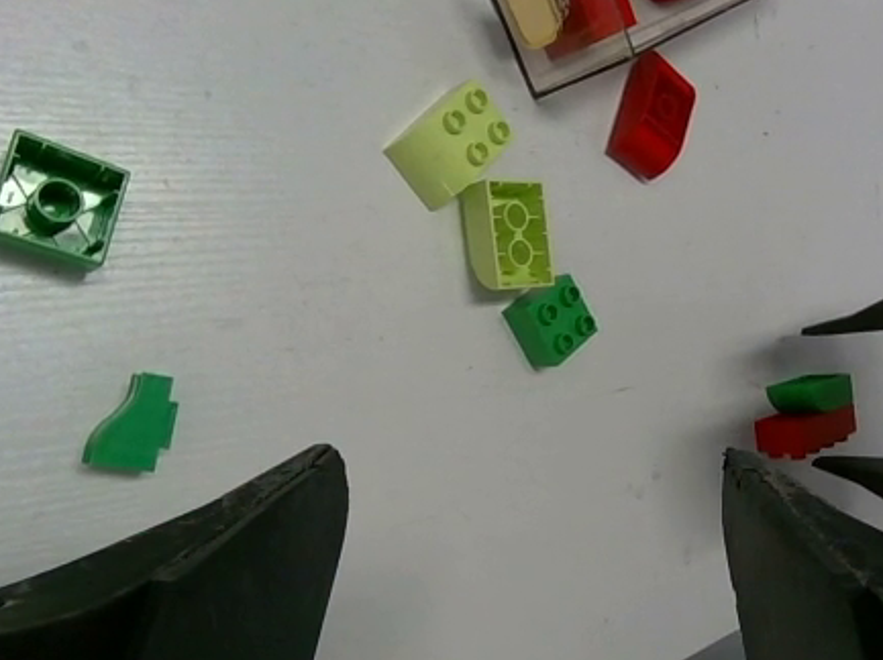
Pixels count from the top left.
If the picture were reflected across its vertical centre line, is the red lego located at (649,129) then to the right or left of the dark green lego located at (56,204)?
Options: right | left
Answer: left
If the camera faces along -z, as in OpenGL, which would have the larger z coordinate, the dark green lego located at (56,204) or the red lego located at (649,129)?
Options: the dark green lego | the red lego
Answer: the dark green lego
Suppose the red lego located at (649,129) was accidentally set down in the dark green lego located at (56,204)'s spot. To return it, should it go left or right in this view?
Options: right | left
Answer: right
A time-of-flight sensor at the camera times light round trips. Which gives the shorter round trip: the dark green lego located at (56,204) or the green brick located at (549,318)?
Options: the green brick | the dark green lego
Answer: the dark green lego
